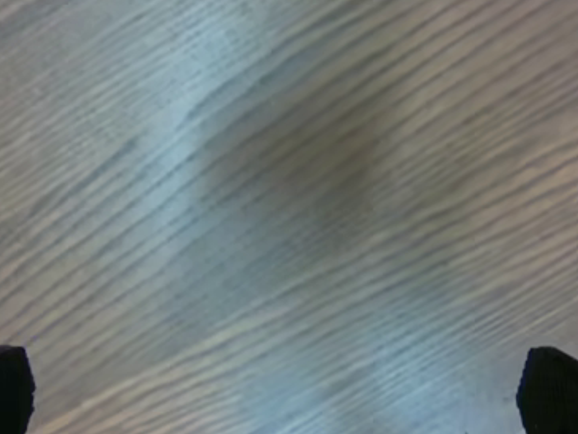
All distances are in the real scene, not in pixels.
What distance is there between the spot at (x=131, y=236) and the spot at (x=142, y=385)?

~96 mm

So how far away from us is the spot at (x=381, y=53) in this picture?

The depth is 280 mm.

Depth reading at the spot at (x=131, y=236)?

About 297 mm from the camera.

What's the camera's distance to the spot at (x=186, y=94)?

The depth is 279 mm.

